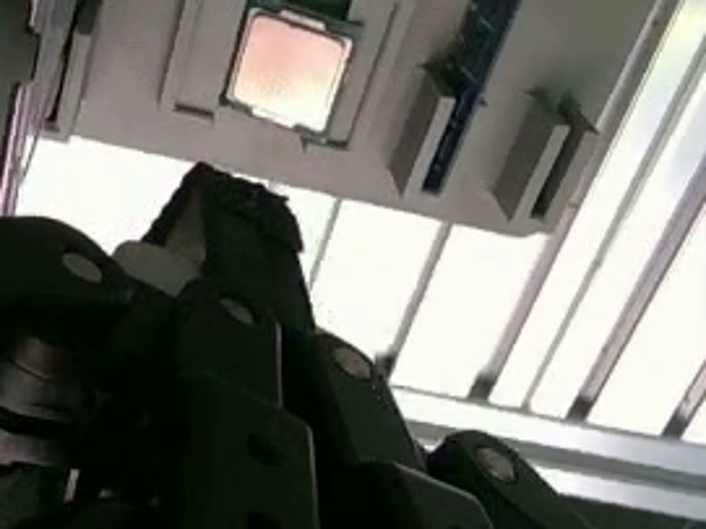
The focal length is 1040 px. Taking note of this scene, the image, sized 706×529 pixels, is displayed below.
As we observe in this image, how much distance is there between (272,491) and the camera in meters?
0.089

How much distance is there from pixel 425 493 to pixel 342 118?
23.4cm

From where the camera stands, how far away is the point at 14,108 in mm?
168

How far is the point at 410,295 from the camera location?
15.15 inches

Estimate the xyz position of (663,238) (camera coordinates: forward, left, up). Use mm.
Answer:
(385, -106, 9)

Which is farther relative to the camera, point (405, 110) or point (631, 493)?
point (631, 493)

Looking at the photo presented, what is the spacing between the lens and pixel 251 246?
14.7 centimetres

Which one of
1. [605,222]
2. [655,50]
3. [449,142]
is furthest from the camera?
[605,222]

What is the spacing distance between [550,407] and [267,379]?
0.320 m

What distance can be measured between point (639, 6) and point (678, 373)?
0.490 ft

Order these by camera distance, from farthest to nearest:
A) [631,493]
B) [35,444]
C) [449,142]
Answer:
[631,493] → [449,142] → [35,444]

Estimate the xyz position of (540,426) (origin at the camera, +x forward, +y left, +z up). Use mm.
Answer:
(420, -71, -63)

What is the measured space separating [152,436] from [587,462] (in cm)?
36.2

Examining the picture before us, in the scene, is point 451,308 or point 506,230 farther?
point 451,308

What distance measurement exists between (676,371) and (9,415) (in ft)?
1.142

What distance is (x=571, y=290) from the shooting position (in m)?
0.391

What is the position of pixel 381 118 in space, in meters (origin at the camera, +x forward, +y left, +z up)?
(0.335, -0.008, 0.046)

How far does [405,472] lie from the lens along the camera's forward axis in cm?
10.4

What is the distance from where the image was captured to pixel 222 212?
0.493 feet

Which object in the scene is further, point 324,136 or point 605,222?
point 605,222

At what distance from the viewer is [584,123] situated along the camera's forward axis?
0.331 m

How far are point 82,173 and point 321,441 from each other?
0.249m

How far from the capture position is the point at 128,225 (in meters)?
0.355
